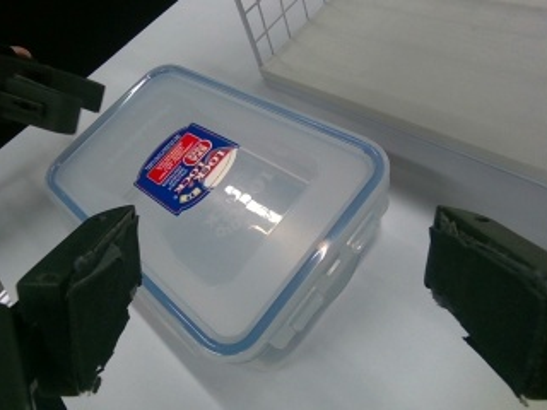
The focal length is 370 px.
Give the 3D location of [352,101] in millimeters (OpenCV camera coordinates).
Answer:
(57, -75, 274)

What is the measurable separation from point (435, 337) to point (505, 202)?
0.09 meters

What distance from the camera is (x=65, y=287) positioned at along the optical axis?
0.201 ft

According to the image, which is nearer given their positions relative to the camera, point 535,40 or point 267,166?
point 267,166

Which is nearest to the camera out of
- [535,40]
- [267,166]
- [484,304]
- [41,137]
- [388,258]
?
[484,304]

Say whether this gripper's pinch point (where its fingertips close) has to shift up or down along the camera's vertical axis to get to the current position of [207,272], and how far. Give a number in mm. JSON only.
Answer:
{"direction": "down", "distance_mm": 24}

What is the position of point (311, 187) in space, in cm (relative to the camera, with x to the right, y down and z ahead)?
(1.8, -0.8, 17.5)

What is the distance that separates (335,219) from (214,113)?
102 millimetres

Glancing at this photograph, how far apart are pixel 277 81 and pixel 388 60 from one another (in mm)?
89

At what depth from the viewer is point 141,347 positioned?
22.8 centimetres

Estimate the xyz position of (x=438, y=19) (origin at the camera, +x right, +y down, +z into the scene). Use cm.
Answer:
(12.7, -14.3, 29.3)

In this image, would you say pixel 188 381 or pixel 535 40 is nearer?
pixel 188 381

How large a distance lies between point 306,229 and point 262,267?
2.6cm

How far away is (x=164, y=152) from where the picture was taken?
8.38 inches

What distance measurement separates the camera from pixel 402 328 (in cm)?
19.9

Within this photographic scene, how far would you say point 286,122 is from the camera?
0.659ft

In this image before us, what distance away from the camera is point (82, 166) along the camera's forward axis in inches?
9.15

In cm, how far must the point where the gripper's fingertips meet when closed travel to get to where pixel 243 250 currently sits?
5.8

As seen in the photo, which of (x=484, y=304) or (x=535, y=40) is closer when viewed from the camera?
(x=484, y=304)

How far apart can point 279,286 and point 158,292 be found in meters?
0.06

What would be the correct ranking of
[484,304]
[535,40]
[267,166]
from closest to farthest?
[484,304]
[267,166]
[535,40]

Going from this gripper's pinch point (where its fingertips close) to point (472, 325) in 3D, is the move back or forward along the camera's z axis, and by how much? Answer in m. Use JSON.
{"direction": "back", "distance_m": 0.030}

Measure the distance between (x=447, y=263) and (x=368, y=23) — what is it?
0.925 feet

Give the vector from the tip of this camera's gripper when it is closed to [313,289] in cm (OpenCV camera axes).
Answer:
(1.5, 2.9, 4.5)

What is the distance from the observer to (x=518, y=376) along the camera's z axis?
0.07 meters

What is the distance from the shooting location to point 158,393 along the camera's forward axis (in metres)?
0.21

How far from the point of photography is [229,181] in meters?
0.19
